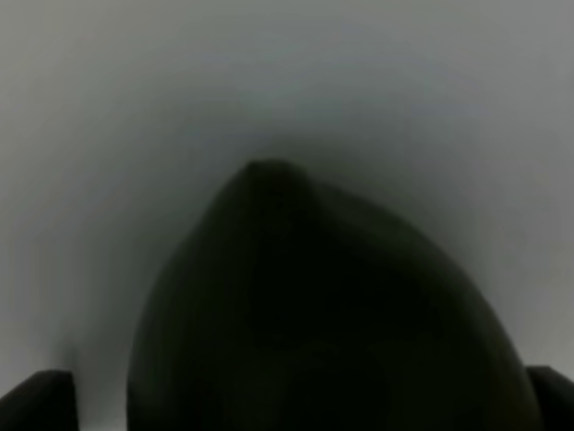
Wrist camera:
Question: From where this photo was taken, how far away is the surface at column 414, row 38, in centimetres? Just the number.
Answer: 12.5

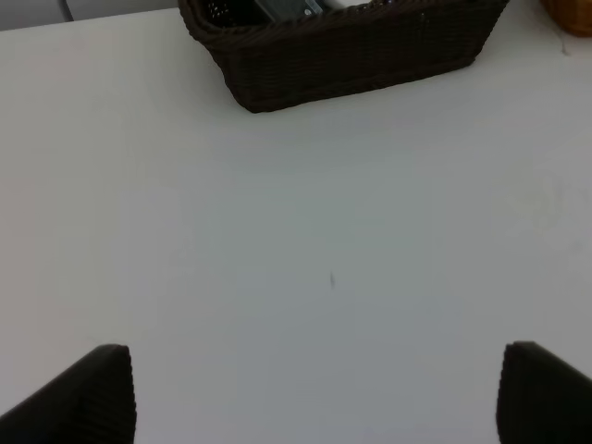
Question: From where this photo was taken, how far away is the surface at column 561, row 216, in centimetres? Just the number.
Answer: 46.2

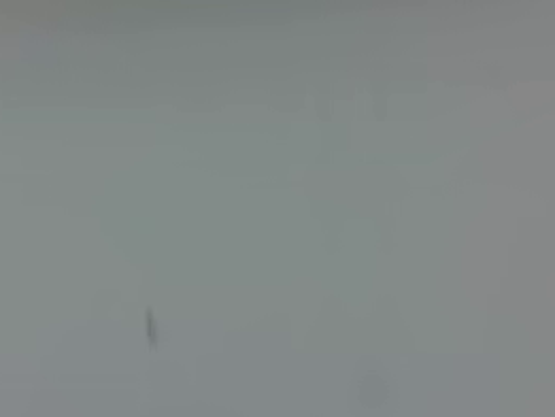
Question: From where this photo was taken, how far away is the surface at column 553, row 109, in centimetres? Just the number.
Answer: 50.4

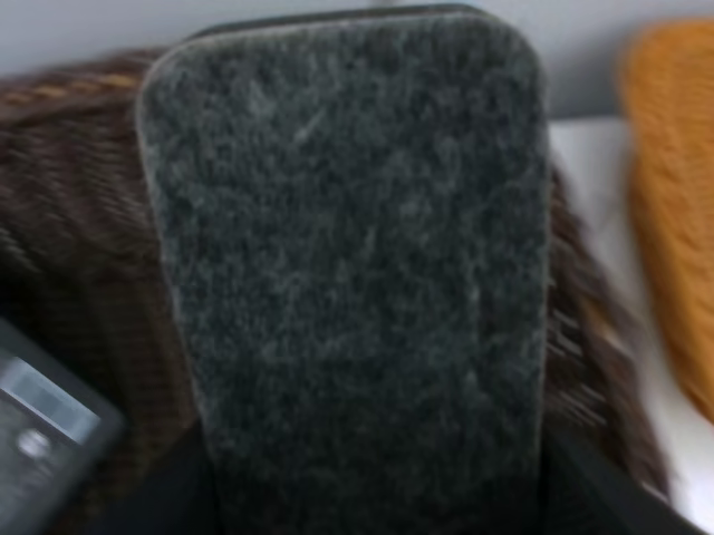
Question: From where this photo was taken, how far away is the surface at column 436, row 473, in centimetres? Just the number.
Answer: 9.1

